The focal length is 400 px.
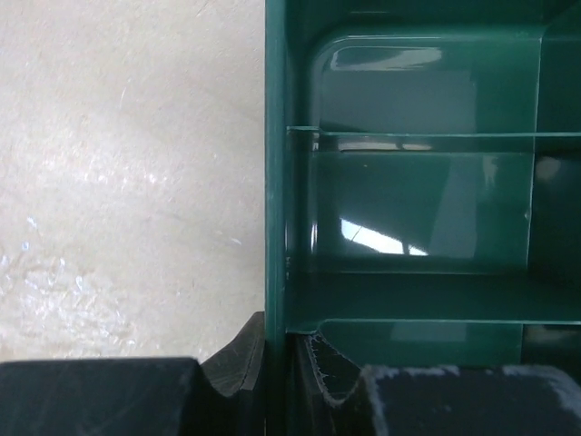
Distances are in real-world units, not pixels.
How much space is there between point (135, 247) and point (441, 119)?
160 millimetres

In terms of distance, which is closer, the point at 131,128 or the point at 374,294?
the point at 374,294

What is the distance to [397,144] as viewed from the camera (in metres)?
0.18

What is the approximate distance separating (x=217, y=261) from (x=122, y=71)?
0.10 meters

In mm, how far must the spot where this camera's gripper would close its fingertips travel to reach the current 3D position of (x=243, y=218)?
64

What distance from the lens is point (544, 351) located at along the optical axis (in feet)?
0.58

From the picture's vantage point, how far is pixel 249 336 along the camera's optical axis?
0.11 meters

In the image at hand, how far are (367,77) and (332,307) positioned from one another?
0.11 meters

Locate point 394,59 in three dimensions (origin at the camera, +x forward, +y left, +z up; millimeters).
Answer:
(182, -48, 73)

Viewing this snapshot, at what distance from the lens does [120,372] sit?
0.03 meters

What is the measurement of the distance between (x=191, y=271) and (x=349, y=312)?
0.302 ft

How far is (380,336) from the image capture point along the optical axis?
0.625ft

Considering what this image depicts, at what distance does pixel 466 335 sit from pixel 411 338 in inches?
1.05

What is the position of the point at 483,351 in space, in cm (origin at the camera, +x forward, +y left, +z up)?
(19.1, -9.4, -6.6)

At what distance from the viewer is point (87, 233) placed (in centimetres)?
19.6

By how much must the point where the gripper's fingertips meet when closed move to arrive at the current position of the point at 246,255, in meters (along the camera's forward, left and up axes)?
(0.049, 0.019, 0.019)

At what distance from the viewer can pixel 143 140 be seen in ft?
0.63

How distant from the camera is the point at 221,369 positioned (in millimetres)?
85

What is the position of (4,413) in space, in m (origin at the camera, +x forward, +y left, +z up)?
(0.030, 0.022, -0.015)

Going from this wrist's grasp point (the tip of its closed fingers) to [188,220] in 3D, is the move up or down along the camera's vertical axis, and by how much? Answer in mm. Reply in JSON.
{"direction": "up", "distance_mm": 37}

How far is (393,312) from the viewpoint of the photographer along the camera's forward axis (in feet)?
0.45

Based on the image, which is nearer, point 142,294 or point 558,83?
point 558,83

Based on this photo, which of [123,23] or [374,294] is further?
[123,23]

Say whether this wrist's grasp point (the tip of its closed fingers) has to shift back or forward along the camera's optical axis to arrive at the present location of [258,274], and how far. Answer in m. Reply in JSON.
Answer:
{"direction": "forward", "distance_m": 0.050}

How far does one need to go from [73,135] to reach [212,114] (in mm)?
70
